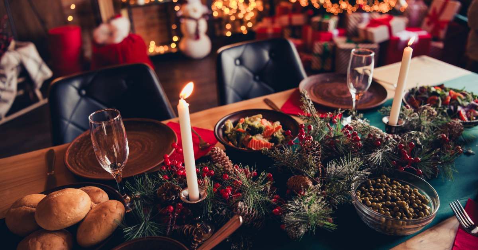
Q: From this photo, how wide is the glass bowl of green peas near (395, 202) in centimetres? A rough figure will do. Number only.
A: 17
Q: From this photo, how wide is the empty wine glass near (110, 145) in centimetres? A rough figure will do. Number only.
A: 7
Q: What is the longest dimension of the empty wine glass near (110, 145) in centimetres? A rough figure will do. Number only.
A: 21
